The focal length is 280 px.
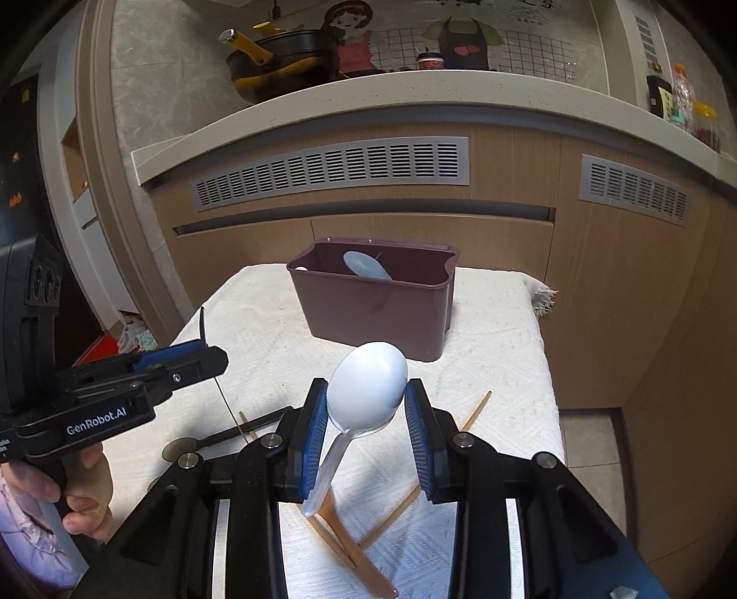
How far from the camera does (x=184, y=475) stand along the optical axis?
0.188 feet

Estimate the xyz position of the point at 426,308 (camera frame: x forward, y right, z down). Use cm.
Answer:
(27.0, 5.7, -0.4)

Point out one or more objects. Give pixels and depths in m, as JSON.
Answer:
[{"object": "pale blue spoon", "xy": [366, 267], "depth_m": 0.296}, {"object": "white plastic spoon", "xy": [368, 389], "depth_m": 0.117}]

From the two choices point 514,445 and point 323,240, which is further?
point 323,240

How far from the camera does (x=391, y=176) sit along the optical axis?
0.42 metres

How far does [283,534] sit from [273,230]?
0.53 m

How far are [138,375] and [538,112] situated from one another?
519mm

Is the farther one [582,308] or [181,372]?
[582,308]

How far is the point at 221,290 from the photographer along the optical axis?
1.661ft

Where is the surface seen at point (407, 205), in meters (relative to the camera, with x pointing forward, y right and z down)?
(0.453, 0.069, -0.182)

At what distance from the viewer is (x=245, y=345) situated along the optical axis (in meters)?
0.38

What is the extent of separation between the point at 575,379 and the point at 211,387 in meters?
0.76

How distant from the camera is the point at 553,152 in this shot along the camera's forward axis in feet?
1.02

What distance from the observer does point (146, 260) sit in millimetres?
592

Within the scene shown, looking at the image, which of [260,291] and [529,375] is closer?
[529,375]

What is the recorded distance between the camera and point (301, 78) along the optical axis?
50.0cm

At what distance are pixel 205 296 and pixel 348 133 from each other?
61.7 cm

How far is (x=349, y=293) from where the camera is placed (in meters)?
0.30
